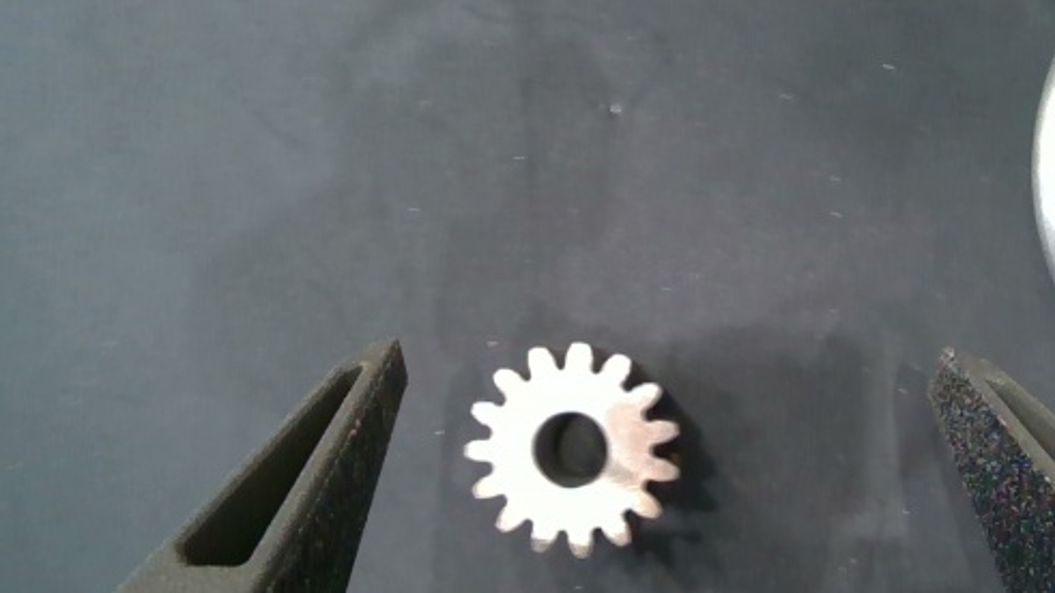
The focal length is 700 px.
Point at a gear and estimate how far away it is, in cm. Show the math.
Location: (564, 389)
Edges: (561, 532), (588, 347)
Size in pixels = √((588 - 561)² + (532 - 347)²) = 187 px
Physical size ≈ 3.7 cm
Depth = focal length × physical size / size in pixels = 700 × 3.7 / 187 = 13.9 cm
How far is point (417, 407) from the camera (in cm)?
16.5
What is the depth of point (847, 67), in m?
0.154
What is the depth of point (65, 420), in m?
0.174
